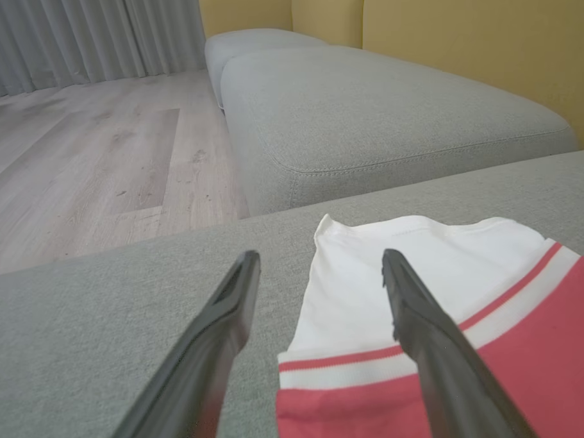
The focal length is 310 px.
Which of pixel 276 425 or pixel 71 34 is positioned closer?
pixel 276 425

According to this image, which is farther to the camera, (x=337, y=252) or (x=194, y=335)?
(x=337, y=252)

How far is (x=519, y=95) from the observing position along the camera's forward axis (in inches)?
24.07

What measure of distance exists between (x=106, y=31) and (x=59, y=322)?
137.20 inches

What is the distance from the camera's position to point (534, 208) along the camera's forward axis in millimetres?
226

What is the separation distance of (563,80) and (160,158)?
1351 mm

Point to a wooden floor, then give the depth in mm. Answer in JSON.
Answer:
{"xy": [70, 163], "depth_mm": 1420}

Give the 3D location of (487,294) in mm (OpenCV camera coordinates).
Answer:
(105, 40, 158)

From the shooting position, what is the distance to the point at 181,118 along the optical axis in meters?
1.838

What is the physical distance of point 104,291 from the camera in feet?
0.685

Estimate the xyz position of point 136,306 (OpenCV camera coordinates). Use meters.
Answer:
(-0.092, 0.052, 0.192)

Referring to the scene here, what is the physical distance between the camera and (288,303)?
17.5cm

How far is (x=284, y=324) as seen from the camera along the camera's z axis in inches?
6.41

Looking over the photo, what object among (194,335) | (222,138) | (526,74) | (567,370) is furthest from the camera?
(222,138)

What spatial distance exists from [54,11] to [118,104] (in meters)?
1.299

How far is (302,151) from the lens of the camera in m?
0.461

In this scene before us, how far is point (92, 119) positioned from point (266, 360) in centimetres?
227.2

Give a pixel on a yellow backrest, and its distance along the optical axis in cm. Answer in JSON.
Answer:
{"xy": [518, 53], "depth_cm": 62.5}

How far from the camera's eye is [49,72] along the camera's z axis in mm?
2909
